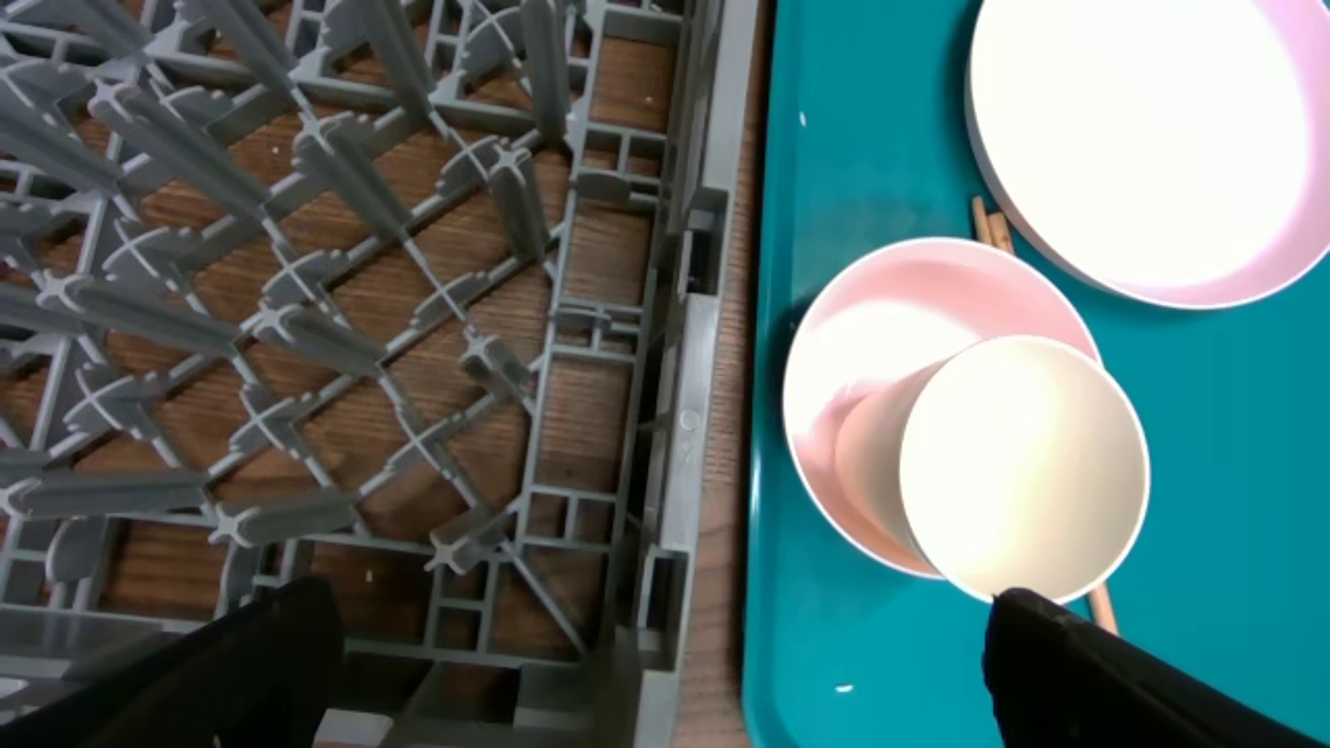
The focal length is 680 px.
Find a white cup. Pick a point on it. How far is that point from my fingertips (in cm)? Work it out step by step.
Where the fingertips would meet: at (660, 615), depth ≈ 9.5 cm
White cup: at (990, 453), depth ≈ 21.8 cm
Ahead = object depth - fingertip depth = 21.8 - 9.5 = 12.3 cm
Right of the fingertips ≈ 10.5 cm
Down from the fingertips ≈ -0.9 cm
Distance = √(ahead² + right² + down²) = √(12.3² + 10.5² + (-0.9)²) = 16.2 cm
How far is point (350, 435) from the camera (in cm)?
25.9
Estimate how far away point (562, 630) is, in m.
0.259
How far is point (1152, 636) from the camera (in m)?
0.286
